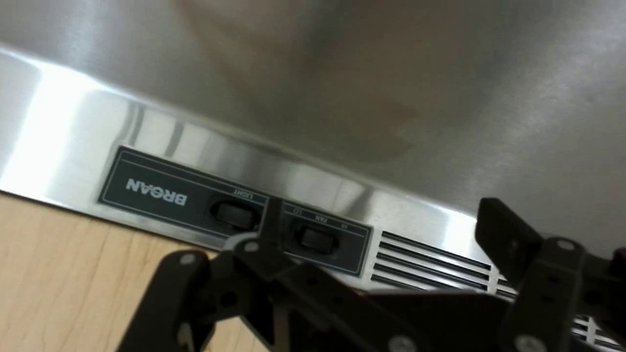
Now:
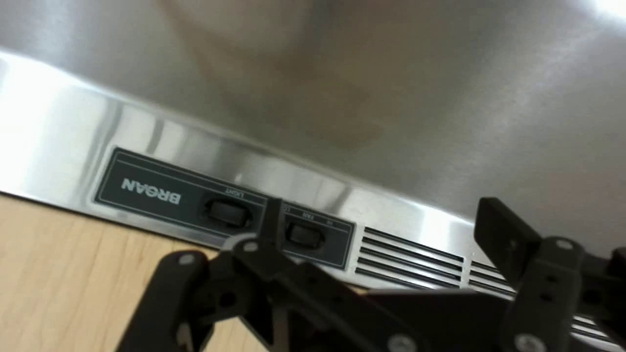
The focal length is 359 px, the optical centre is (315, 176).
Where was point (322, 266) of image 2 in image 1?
[332, 271]
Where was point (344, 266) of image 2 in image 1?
[359, 273]
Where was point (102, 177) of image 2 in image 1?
[106, 177]
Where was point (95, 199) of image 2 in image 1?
[98, 200]
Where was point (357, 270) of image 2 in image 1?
[373, 277]
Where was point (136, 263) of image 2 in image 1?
[140, 267]
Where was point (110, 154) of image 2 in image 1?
[115, 153]
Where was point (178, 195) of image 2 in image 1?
[184, 196]
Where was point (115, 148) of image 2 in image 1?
[120, 147]
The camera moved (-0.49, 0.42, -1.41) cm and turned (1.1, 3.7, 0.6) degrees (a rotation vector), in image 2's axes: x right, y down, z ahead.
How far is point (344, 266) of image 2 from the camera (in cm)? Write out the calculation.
In image 1: (359, 273)
Lens distortion: small
With the camera's turn undone = (359, 273) rotated by (-1.1, -3.7, -0.6) degrees = (337, 279)
Disparity in y = 279 − 266 = 13 px
Pixels from centre = 279 − 176 = 103 px
Depth = (focal length × move down − pixels from centre × move ahead) / disparity = (359 × 0.42 − 103 × (-1.41)) / 13 = (150.78 − (-145.23)) / 13 = 296.01 / 13 = 22.8 cm
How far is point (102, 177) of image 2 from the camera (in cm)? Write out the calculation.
In image 1: (106, 177)
Lens distortion: small
With the camera's turn undone = (106, 177) rotated by (-1.1, -3.7, -0.6) degrees = (74, 186)
Disparity in x = 74 − 102 = -28 px
Pixels from centre = 74 − 315 = -241 px
Depth = (focal length × move right − pixels from centre × move ahead) / disparity = (359 × (-0.49) − (-241) × (-1.41)) / (-28) = (-175.91 − 339.81) / (-28) = -515.72 / (-28) = 18.4 cm
